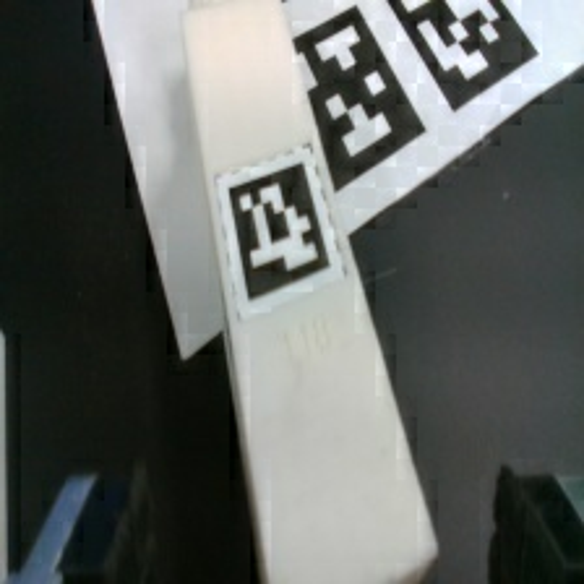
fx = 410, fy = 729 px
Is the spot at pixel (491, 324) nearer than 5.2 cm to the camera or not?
no
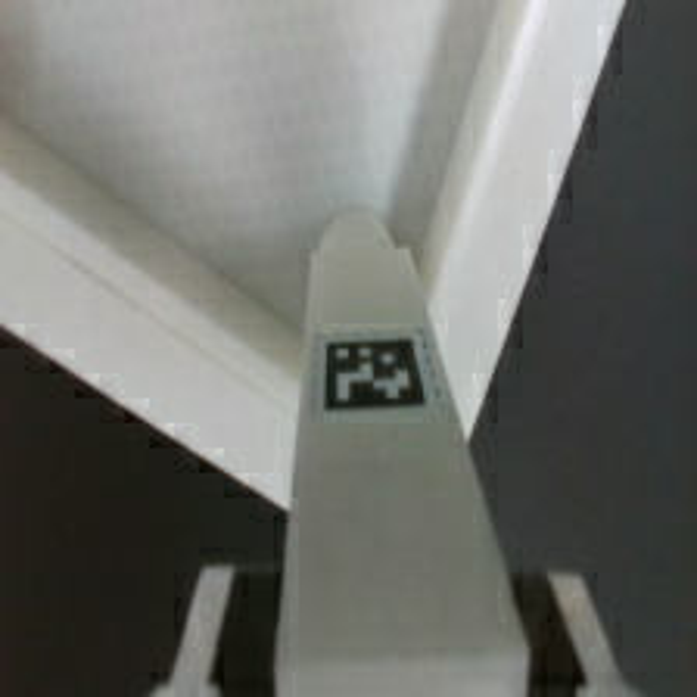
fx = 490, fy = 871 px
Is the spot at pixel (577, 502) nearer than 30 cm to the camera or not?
yes
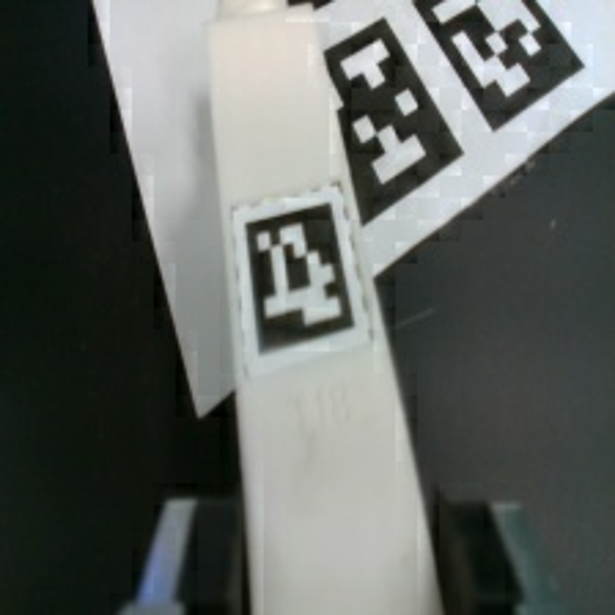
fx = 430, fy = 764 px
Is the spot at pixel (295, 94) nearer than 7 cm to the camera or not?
no
